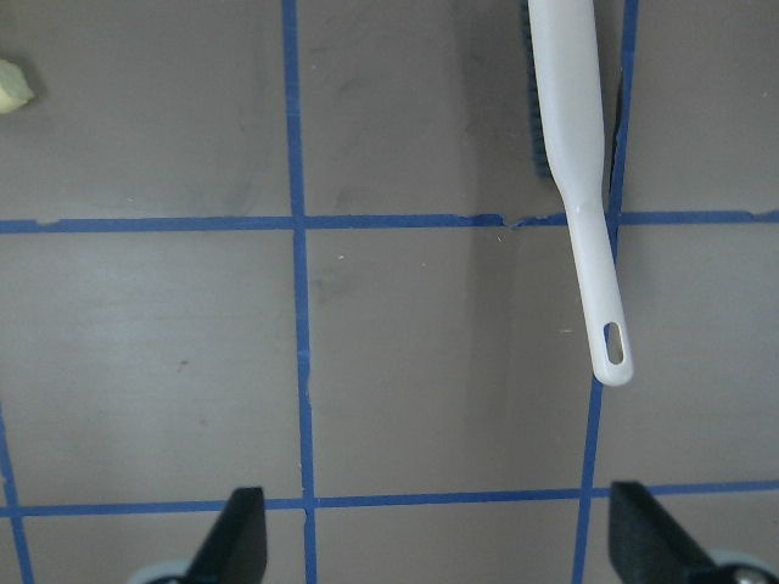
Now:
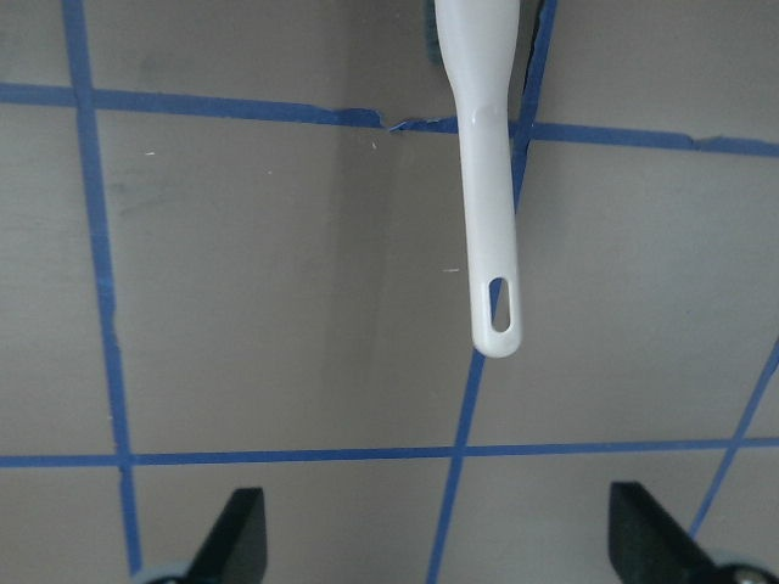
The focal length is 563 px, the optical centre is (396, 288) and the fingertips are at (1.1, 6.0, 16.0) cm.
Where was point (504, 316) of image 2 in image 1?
[617, 352]
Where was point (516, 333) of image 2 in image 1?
[629, 366]
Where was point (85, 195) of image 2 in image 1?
[295, 290]
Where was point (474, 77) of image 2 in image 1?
[575, 180]
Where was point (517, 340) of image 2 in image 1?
[631, 371]
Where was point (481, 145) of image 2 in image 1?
[586, 228]
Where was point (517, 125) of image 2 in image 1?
[608, 215]
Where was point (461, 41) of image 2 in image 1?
[564, 159]
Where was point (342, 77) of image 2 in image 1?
[474, 192]
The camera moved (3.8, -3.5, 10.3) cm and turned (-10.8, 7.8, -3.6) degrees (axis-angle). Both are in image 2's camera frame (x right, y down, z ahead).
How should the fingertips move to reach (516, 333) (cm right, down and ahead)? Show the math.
Match in image 1: (629, 366)
Lens distortion: small
Corrected for the turn = (629, 366) rotated by (10.8, -7.8, 3.6) degrees = (540, 270)
Parallax in y = 270 − 333 = -63 px
Pixels from centre = 270 − 288 = -18 px
Depth = (focal length × move down − pixels from centre × move ahead) / parallax = (563 × (-3.5) − (-18) × 10.3) / (-63) = (-1970.5 − (-185.4)) / (-63) = -1785.1 / (-63) = 28.3 cm
Right of the camera = (x − centre x) × depth / focal length = (516 − 396) × 28.3 / 563 = 6.0 cm
Down from the camera = (y − centre y) × depth / focal length = (333 − 288) × 28.3 / 563 = 2.3 cm
From the fingertips = (right, down, depth) − fingertips = (6.0, 2.3, 28.3) − (1.1, 6.0, 16.0) = (4.9, -3.7, 12.3) cm
If I closed now, would that point be between the fingertips? no
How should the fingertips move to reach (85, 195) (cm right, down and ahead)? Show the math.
Match in image 1: (295, 290)
Lens distortion: small
Corrected for the turn = (295, 290) rotated by (10.8, -7.8, 3.6) degrees = (214, 171)
Parallax in x = 214 − 85 = 129 px
Pixels from centre = 214 − 396 = -182 px
Depth = (focal length × move right − pixels from centre × move ahead) / parallax = (563 × 3.8 − (-182) × 10.3) / 129 = (2139.4 − (-1874.6)) / 129 = 4014 / 129 = 31.1 cm
Right of the camera = (x − centre x) × depth / focal length = (85 − 396) × 31.1 / 563 = -17.2 cm
Down from the camera = (y − centre y) × depth / focal length = (195 − 288) × 31.1 / 563 = -5.1 cm
From the fingertips = (right, down, depth) − fingertips = (-17.2, -5.1, 31.1) − (1.1, 6.0, 16.0) = (-18.3, -11.1, 15.1) cm
If I closed now, would that point be between the fingertips? no
